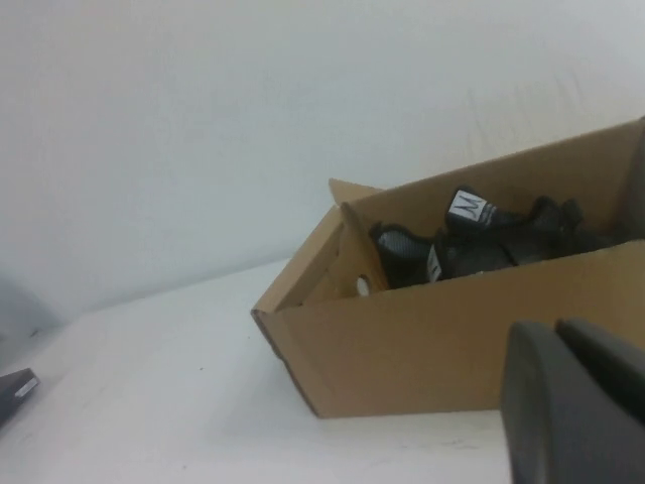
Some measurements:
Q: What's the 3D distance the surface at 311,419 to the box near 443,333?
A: About 0.196 metres.
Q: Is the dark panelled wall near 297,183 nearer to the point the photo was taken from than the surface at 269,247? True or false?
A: This photo doesn't show any dark panelled wall.
